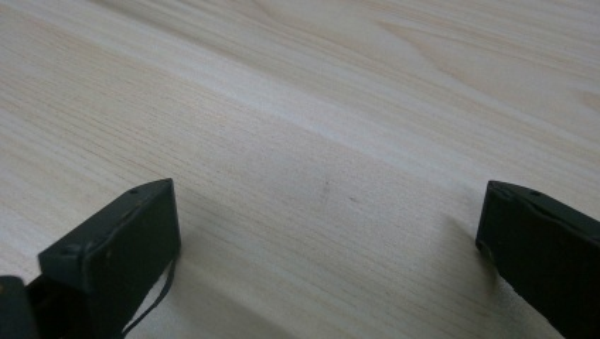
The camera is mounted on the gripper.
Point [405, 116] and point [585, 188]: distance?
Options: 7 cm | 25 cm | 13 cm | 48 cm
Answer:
7 cm
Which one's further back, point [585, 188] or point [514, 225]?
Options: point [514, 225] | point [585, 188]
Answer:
point [585, 188]
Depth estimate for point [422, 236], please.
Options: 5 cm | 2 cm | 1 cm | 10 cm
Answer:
10 cm
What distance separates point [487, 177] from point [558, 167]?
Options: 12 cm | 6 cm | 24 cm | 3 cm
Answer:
3 cm
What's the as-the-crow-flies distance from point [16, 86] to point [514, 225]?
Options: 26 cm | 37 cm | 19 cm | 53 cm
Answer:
19 cm
